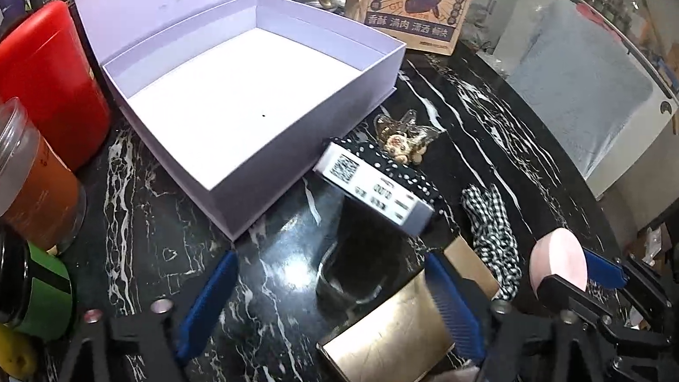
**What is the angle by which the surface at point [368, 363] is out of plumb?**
89 degrees.

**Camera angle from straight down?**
32 degrees.

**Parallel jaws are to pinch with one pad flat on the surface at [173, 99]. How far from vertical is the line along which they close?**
1 degree.

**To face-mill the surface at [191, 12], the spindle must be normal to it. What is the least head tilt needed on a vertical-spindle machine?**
65 degrees.

